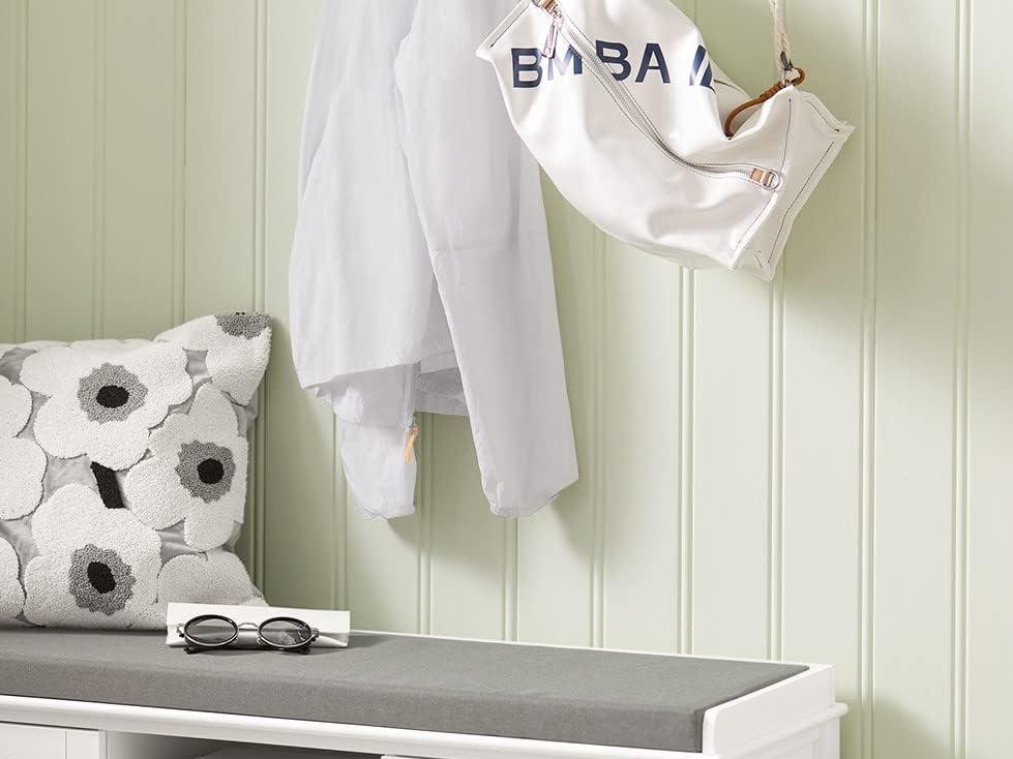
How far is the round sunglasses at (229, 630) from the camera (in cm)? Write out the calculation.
Edges: (177, 633), (319, 633)
Real size ≈ 18.9 cm
Apparent size = 319 - 177 = 142 px
Focal length ≈ 3890 px
Distance = focal length * real size / apparent size = 3890 * 18.9 / 142 = 517.8 cm
